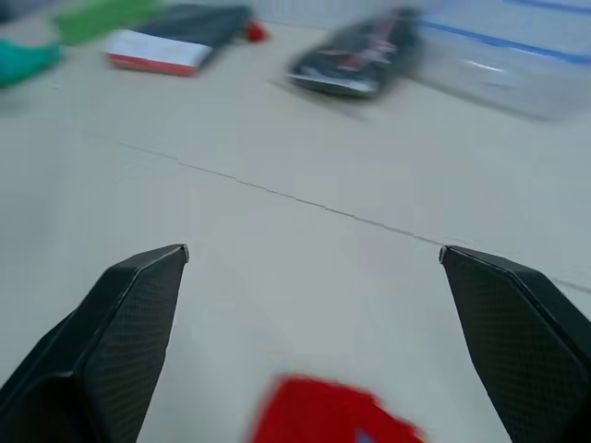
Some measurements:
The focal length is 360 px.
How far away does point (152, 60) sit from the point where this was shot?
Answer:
~18.0in
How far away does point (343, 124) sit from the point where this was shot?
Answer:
~13.0in
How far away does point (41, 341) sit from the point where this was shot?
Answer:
~2.4in
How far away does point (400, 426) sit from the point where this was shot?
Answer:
~6.0in
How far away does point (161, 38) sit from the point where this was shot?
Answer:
~19.1in
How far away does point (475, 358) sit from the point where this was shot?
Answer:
~3.3in
